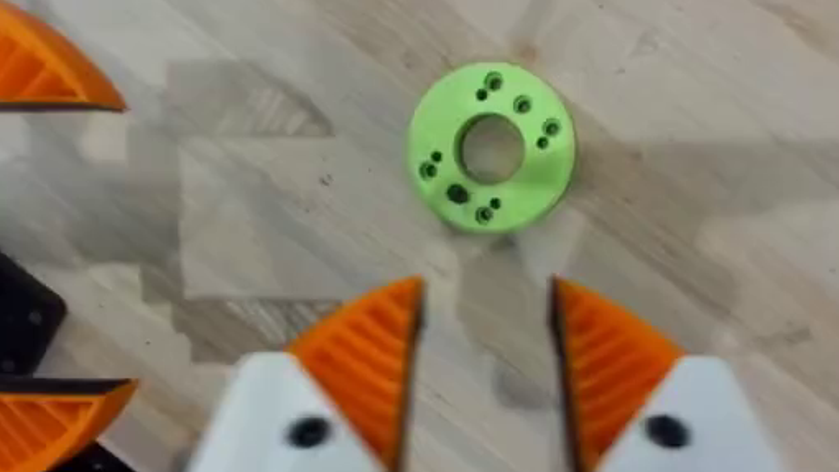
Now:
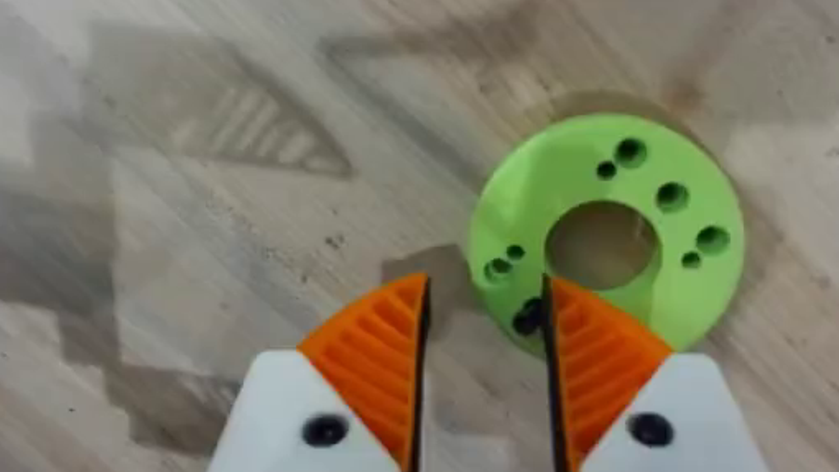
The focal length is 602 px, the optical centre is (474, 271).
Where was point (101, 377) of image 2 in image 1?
[170, 311]
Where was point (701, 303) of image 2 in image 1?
[556, 172]
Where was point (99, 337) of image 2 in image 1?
[168, 280]
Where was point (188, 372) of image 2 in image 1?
[233, 297]
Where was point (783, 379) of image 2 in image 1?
[629, 227]
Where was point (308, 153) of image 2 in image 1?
[304, 123]
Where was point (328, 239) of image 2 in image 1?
[321, 179]
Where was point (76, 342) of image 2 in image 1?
[152, 287]
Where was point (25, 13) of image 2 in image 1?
[127, 64]
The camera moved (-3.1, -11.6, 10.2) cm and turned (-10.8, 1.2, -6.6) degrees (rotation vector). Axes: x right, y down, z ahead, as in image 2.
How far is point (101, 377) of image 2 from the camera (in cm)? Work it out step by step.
In image 1: (170, 311)
Lens distortion: small
With the camera's turn undone = (170, 311) rotated by (10.8, -1.2, 6.6) degrees = (155, 160)
Disparity in y = 160 - 377 = -217 px
Pixels from centre = 160 - 271 = -111 px
Depth = (focal length × move down - pixels from centre × move ahead) / disparity = (602 × (-11.6) - (-111) × 10.2) / (-217) = (-6983.2 - (-1132.2)) / (-217) = -5851 / (-217) = 27.0 cm
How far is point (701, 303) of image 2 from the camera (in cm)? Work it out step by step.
In image 1: (556, 172)
Lens distortion: small
With the camera's turn undone = (556, 172) rotated by (10.8, -1.2, 6.6) degrees = (565, 61)
Disparity in y = 61 - 303 = -242 px
Pixels from centre = 61 - 271 = -210 px
Depth = (focal length × move down - pixels from centre × move ahead) / disparity = (602 × (-11.6) - (-210) × 10.2) / (-242) = (-6983.2 - (-2142)) / (-242) = -4841.2 / (-242) = 20.0 cm
